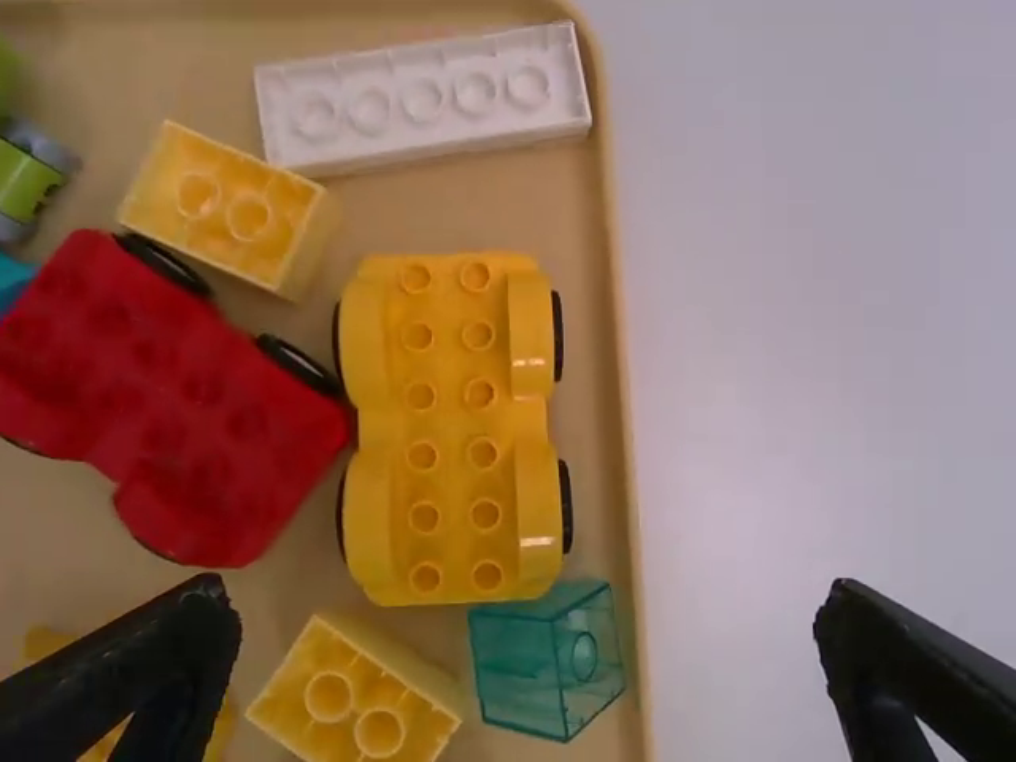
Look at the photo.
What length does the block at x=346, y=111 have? 9.6 centimetres
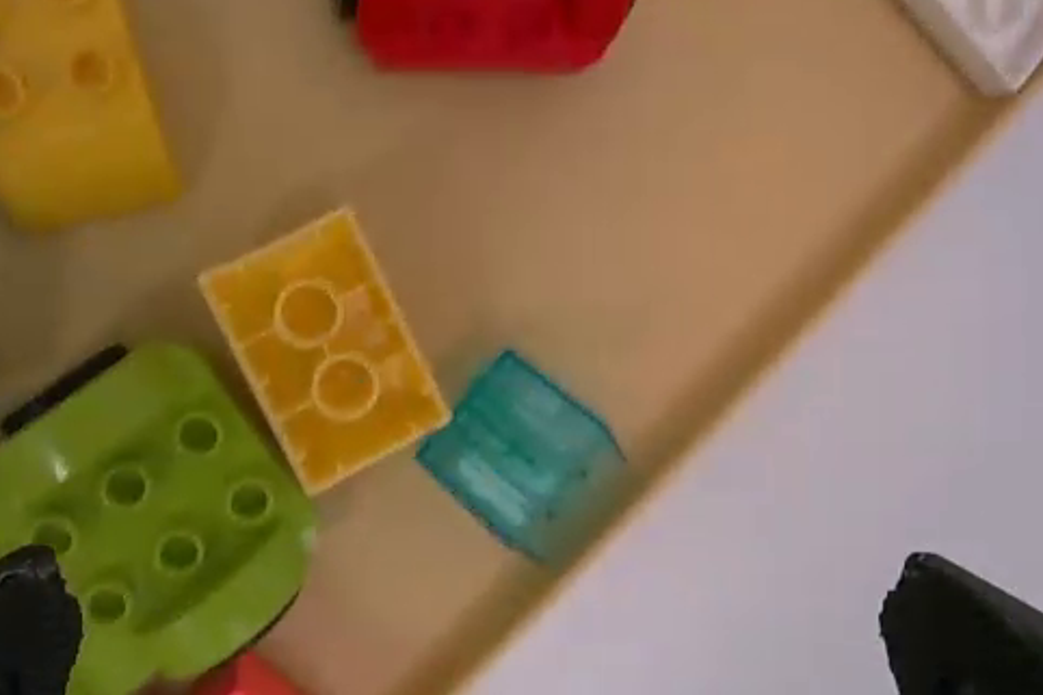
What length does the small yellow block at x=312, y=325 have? 4.7 centimetres
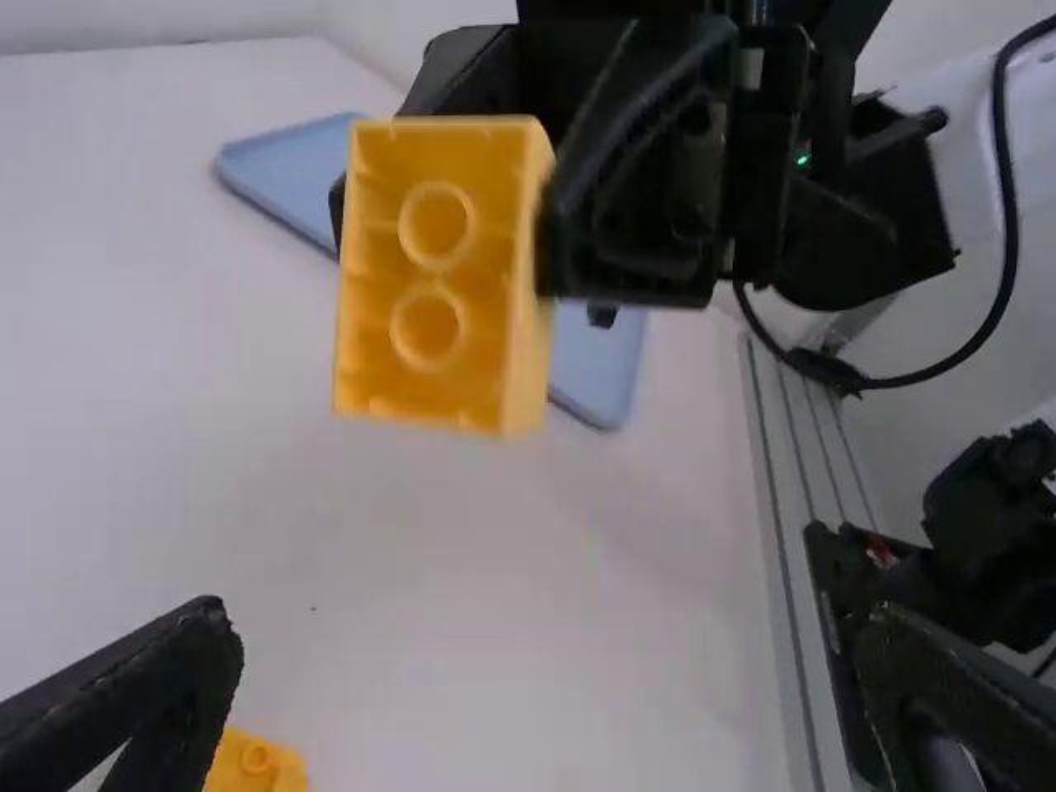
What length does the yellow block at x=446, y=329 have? 4.7 centimetres
